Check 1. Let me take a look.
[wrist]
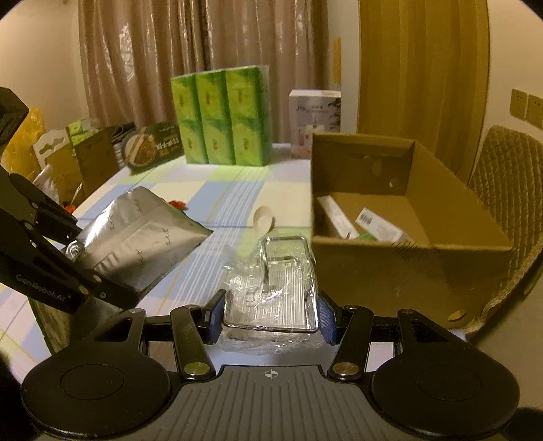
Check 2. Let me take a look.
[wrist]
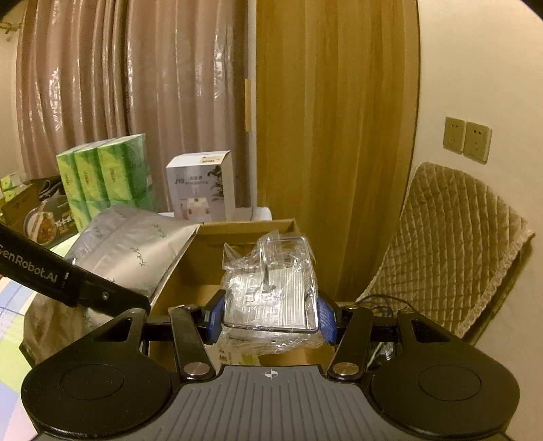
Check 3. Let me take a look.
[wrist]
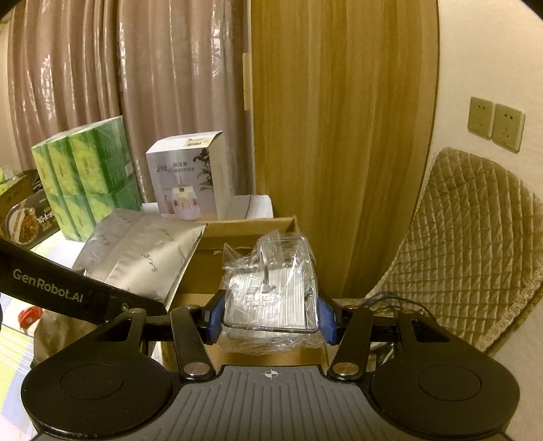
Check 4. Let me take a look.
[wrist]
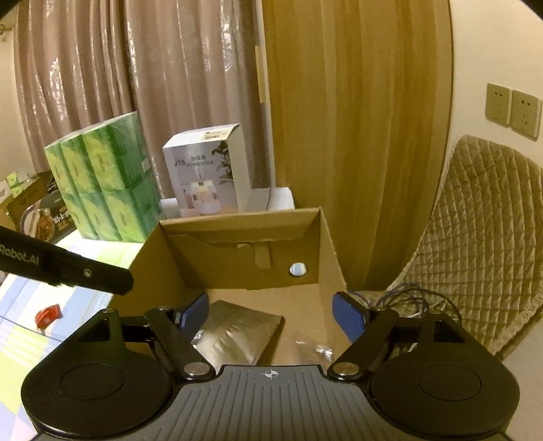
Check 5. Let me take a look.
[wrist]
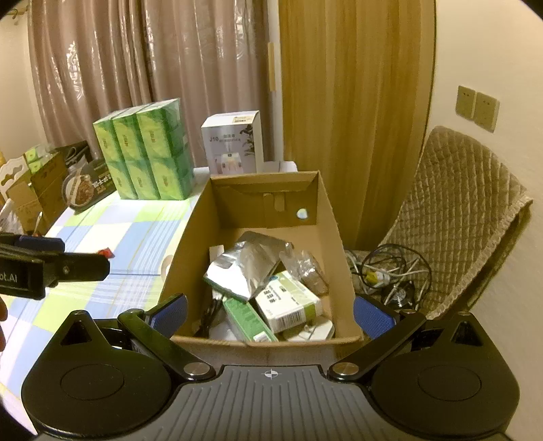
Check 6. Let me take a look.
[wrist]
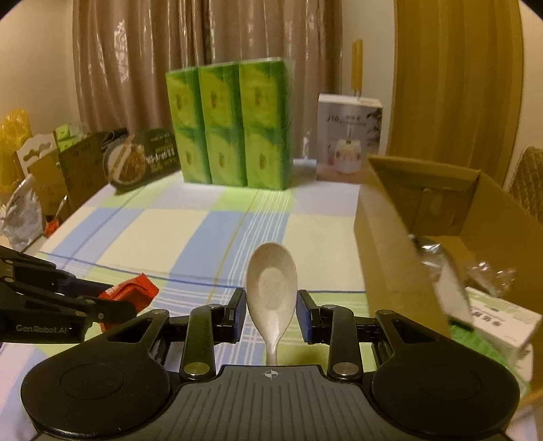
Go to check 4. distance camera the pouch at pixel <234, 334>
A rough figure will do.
25 centimetres
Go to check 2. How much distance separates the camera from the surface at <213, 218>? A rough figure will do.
59 centimetres
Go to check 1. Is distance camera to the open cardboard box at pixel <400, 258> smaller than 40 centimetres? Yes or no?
yes
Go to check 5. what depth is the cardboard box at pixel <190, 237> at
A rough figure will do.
37 centimetres
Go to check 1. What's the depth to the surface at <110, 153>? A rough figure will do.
129 centimetres
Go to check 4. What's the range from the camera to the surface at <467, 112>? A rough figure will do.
45 centimetres
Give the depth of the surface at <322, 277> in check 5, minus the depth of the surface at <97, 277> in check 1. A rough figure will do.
25 centimetres
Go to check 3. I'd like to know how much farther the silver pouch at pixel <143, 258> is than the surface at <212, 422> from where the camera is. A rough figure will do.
12 centimetres
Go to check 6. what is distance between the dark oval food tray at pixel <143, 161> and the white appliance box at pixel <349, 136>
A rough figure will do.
48 centimetres
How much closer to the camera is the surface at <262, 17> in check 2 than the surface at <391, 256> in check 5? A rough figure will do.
34 centimetres
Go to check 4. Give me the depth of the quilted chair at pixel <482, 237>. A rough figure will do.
41 centimetres
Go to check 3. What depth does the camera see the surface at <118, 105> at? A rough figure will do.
111 centimetres
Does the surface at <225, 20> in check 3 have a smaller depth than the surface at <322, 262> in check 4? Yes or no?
no
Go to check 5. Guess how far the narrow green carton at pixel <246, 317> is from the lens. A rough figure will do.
32 centimetres
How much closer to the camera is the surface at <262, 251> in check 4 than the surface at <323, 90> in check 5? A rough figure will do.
32 centimetres
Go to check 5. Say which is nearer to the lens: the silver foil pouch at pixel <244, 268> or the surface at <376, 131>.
the silver foil pouch at pixel <244, 268>
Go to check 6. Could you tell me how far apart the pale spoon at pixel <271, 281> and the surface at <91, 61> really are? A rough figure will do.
204 centimetres
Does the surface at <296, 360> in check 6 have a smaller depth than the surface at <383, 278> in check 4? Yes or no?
yes
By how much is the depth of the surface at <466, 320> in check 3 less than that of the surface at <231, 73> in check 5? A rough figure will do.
87 centimetres
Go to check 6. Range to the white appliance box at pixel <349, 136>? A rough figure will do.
47 centimetres
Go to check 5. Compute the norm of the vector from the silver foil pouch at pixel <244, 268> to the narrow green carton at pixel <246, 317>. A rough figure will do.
8 centimetres
